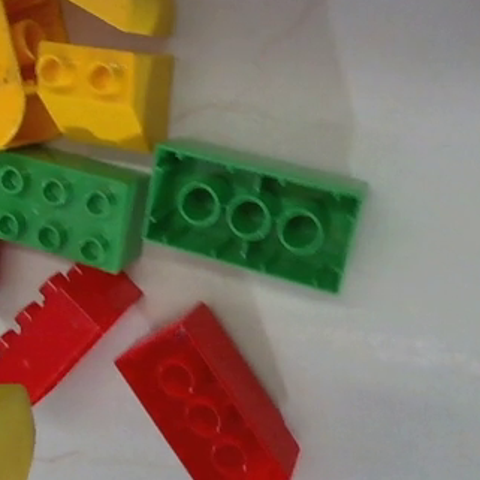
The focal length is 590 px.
Q: Moving the center of a region of interest from the green eight-stud brick at (x=50, y=208) over to the green three-hole brick at (x=254, y=213), is the horizontal move to the left or right?
A: right
Q: If I want a cropped picture showing the green eight-stud brick at (x=50, y=208) without the red brick at (x=207, y=405), should I cut from the left or right side?
A: right
Q: With scissors working down from the picture's top, which of the red brick at (x=207, y=405) or the green eight-stud brick at (x=50, y=208) do they reach first?
A: the green eight-stud brick
